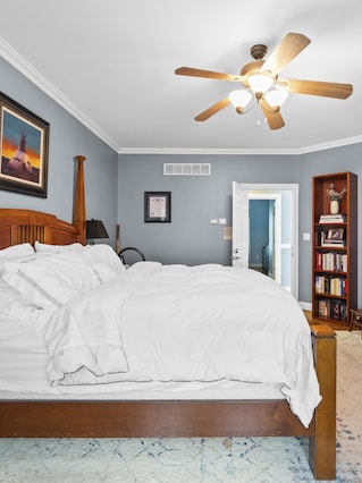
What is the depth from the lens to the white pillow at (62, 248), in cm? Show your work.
Edges: (33, 246), (82, 248)
Physical size across the view ≈ 40.2 cm
Size in the image = √((82 − 33)² + (248 − 246)²) = 49 px
Focal length ≈ 300 px
Depth = focal length × physical size / size in the image = 300 × 40.2 / 49 = 246.1 cm
